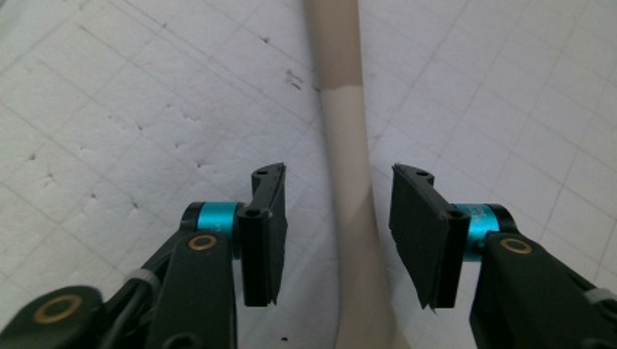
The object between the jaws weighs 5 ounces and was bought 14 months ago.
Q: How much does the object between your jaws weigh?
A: It weighs 5 ounces.
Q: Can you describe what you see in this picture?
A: A long, pale, rod-like object lies between my two open black gripper jaws, above a white surface marked with grid lines.
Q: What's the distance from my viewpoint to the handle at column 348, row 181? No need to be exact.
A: 5 inches.
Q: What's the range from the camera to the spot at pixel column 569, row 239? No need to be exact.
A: 5 inches.
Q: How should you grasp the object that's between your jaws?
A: Squeeze gently from both sides.
